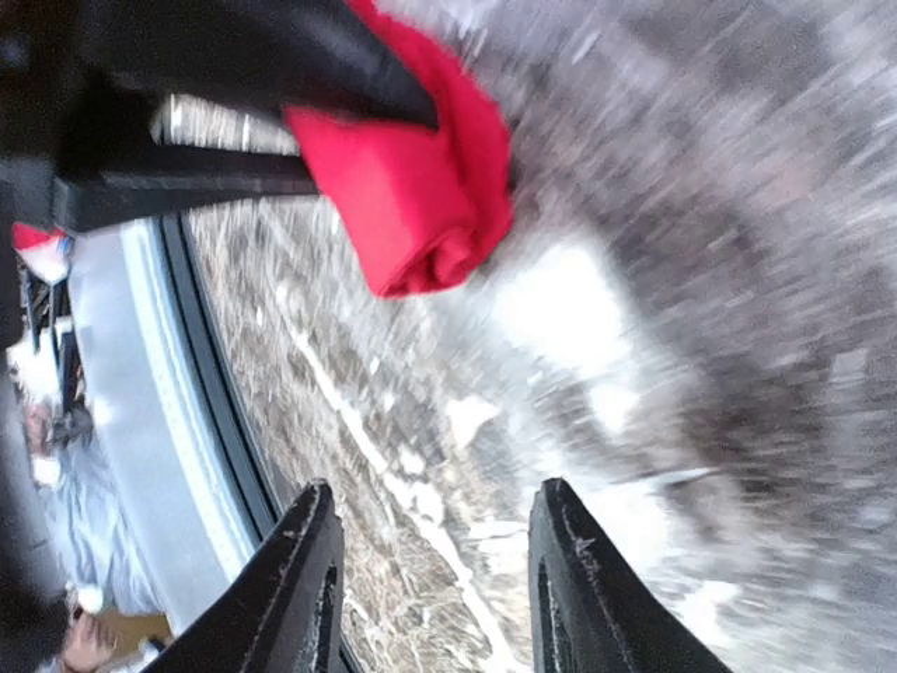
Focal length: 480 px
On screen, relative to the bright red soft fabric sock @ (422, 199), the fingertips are lower.
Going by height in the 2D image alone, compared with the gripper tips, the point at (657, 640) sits lower.
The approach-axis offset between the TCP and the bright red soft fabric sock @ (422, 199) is 3.6 cm.
